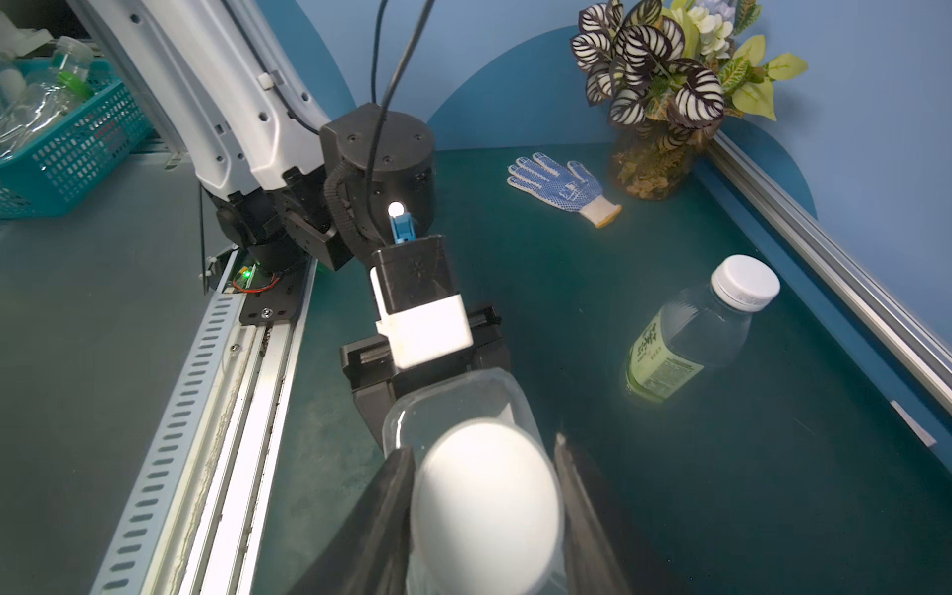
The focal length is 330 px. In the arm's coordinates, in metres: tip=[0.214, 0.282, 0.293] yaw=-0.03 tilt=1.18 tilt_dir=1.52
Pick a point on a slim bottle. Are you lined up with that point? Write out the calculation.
Slim bottle: pixel (692, 339)
Going straight down, the gripper lands at: (494, 471)
Gap right in the image ≈ 0.194 m
Gap up in the image ≈ 0.134 m
Image right, in the arm's axes = (cos(yaw), sin(yaw)) = (cos(-0.03), sin(-0.03)) = (1.000, -0.030)
Image up, in the arm's axes = (-sin(yaw), cos(yaw)) = (0.030, 1.000)
Move = gap right × image right + gap up × image up = 0.194 × (1.000, -0.030) + 0.134 × (0.030, 1.000) = (0.198, 0.128) m
Target = tip + move = (0.214, 0.282) + (0.198, 0.128) = (0.412, 0.410) m
Length of the move = √(0.198² + 0.128²) = 0.236 m
Lined up (within 0.02 m)? 0.236 ≥ 0.02, so no
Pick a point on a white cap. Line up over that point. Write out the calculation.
White cap: pixel (745, 283)
Going straight down, the gripper lands at: (494, 471)
Gap right in the image ≈ 0.205 m
Gap up in the image ≈ 0.143 m
Image right, in the arm's axes = (cos(yaw), sin(yaw)) = (cos(-0.03), sin(-0.03)) = (1.000, -0.030)
Image up, in the arm's axes = (-sin(yaw), cos(yaw)) = (0.030, 1.000)
Move = gap right × image right + gap up × image up = 0.205 × (1.000, -0.030) + 0.143 × (0.030, 1.000) = (0.209, 0.137) m
Target = tip + move = (0.214, 0.282) + (0.209, 0.137) = (0.423, 0.419) m
Length of the move = √(0.209² + 0.137²) = 0.250 m
Already lined up (within 0.02 m)? 0.250 ≥ 0.02, so no
